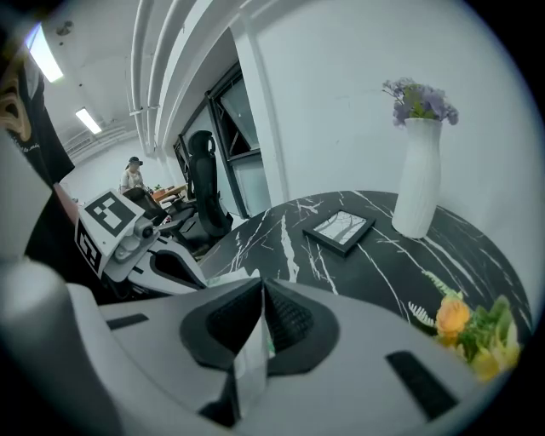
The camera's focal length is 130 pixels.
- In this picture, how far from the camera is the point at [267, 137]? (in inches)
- It's roughly 24.1 in from the lens.
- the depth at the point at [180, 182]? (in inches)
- 131.3 in, roughly.
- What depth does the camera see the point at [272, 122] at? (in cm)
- 56.7 cm, roughly.
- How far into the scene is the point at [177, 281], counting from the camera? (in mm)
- Around 137 mm.
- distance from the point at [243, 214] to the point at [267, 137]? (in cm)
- I'd say 129.7 cm.
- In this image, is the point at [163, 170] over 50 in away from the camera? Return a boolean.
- True
